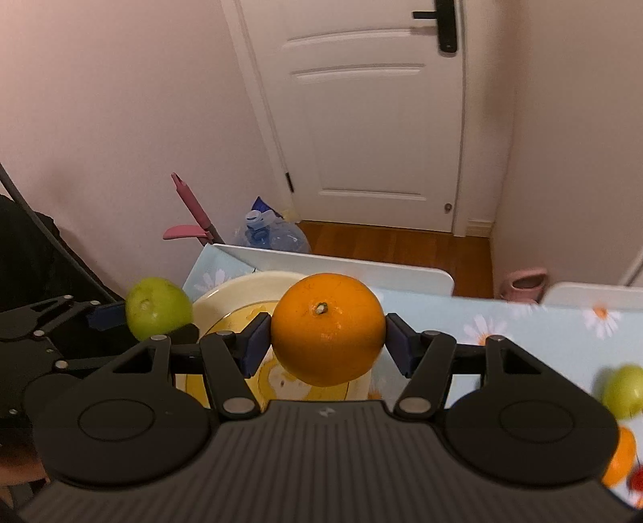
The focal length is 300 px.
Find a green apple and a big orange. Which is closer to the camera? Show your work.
Green apple: at (157, 307), depth ≈ 17.4 cm
Big orange: at (329, 326), depth ≈ 11.8 cm
Compare the depths: 11.8 < 17.4
Answer: big orange
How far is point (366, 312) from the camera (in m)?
0.124
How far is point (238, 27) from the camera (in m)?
0.869
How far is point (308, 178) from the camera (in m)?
1.366
